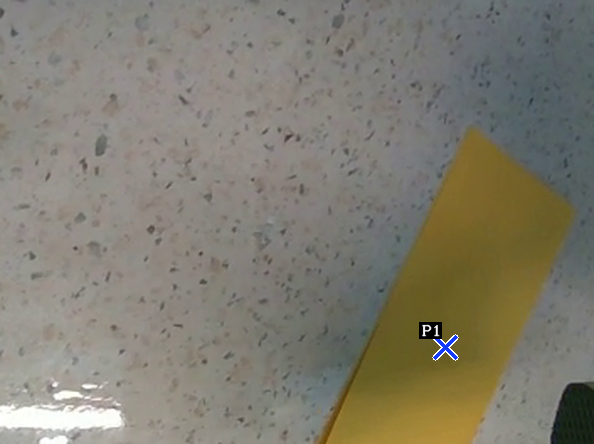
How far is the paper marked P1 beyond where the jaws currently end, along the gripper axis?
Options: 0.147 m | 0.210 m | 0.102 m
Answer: 0.147 m
